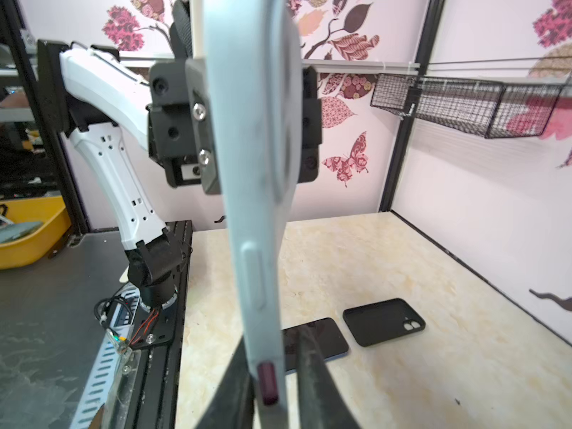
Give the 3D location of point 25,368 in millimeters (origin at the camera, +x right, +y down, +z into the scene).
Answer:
(-405, 224, 363)

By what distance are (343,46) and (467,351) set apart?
2.401ft

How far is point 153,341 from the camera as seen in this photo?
41.3cm

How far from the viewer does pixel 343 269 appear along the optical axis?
0.624 metres

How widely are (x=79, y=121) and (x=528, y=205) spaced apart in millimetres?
883

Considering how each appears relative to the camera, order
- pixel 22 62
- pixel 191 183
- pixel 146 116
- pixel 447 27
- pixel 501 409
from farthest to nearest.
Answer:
pixel 447 27 > pixel 22 62 > pixel 501 409 > pixel 146 116 > pixel 191 183

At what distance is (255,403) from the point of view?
70mm

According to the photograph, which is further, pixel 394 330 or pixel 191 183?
pixel 394 330

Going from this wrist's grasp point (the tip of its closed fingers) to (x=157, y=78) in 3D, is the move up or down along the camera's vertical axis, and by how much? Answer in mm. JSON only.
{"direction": "up", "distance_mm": 112}

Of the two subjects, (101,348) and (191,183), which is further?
(101,348)

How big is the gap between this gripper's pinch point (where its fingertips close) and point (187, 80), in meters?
0.117

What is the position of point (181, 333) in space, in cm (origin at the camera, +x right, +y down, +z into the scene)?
(-19.3, 20.2, 44.0)

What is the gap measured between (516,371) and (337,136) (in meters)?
0.646

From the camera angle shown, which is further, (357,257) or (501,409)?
(357,257)

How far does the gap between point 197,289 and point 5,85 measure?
0.652m

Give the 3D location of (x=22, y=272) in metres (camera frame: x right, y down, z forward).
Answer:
(-0.601, 0.124, 0.524)

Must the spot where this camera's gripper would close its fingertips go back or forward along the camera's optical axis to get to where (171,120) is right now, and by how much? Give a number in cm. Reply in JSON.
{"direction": "forward", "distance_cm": 3.5}

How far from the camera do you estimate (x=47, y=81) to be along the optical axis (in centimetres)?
30.4

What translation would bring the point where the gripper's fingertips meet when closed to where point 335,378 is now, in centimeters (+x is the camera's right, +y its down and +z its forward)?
(8.3, 19.7, 30.2)

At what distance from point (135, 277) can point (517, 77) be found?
2.875 feet

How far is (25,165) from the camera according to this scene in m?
0.953

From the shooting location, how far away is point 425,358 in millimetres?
440

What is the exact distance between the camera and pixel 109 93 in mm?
289

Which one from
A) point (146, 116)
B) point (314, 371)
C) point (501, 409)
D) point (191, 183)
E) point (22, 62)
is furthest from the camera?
point (22, 62)

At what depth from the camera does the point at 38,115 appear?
1.712 feet

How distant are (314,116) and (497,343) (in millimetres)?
577

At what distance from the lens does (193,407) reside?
1.143 ft
